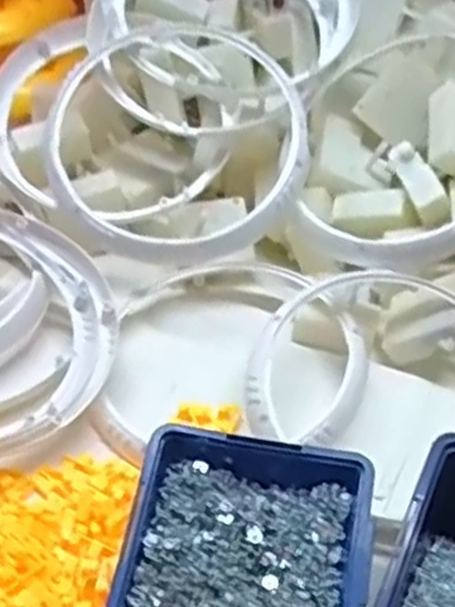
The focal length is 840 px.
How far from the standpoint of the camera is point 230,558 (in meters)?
0.426

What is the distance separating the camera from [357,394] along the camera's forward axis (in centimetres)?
52.9

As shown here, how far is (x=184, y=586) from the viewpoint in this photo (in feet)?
1.352

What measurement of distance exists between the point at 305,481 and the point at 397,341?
0.511 ft

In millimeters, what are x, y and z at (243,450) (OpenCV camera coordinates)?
(9, 81, 459)

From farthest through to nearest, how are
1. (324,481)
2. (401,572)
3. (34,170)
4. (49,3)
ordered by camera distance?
1. (49,3)
2. (34,170)
3. (324,481)
4. (401,572)

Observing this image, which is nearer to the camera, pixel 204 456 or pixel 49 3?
pixel 204 456

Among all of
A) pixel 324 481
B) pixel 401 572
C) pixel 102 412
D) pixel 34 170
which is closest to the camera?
pixel 401 572

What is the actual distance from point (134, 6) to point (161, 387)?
299mm

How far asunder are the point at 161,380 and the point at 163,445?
0.126 meters

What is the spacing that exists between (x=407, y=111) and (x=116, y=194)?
22.2 cm

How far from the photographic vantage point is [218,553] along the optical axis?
42.6 cm

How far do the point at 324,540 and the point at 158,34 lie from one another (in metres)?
0.402

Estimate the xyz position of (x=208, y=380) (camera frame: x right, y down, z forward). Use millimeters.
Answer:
(-13, 54, 583)

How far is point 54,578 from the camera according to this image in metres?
0.438

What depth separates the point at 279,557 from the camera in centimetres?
42.5

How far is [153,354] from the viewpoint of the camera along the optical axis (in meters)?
0.592

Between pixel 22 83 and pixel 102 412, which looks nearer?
pixel 102 412

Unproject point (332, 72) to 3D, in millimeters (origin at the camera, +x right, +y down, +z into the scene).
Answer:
(75, -163, 631)

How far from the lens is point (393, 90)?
642 millimetres

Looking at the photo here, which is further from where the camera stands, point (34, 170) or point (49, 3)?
point (49, 3)

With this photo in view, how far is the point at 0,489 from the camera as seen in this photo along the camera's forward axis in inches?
19.61

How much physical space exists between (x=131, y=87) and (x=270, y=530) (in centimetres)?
39.1
